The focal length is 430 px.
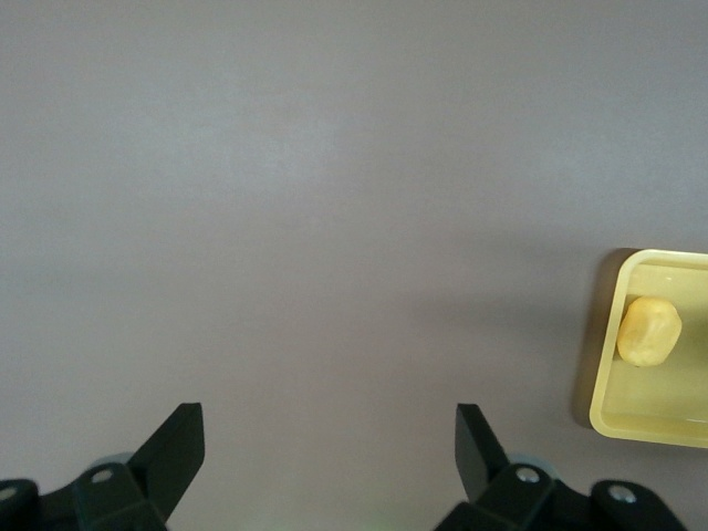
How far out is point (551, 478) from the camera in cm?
10.4

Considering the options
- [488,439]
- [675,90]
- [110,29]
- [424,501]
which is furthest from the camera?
[424,501]

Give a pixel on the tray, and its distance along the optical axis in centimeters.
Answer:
(607, 377), 56.1 centimeters

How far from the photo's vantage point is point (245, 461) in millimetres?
649

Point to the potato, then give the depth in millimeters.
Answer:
[648,331], 521 millimeters

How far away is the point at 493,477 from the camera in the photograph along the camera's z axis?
0.112 m

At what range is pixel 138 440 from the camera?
2.160ft

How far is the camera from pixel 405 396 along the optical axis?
0.608 metres

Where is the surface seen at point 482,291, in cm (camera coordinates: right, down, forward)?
(16.7, 2.8, 57.2)

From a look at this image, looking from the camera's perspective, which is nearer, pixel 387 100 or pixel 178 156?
pixel 387 100

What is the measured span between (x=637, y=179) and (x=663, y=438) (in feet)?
1.139

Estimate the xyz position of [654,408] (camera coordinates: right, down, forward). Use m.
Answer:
(0.409, 0.191, 0.584)

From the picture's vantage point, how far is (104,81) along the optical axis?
1.837 ft

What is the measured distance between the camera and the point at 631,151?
0.525 meters

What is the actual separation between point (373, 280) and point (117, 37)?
18.03 inches

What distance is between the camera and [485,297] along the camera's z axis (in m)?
0.573

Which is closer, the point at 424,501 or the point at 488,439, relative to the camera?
the point at 488,439

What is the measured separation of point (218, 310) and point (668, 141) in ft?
2.043

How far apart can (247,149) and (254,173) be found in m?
0.031
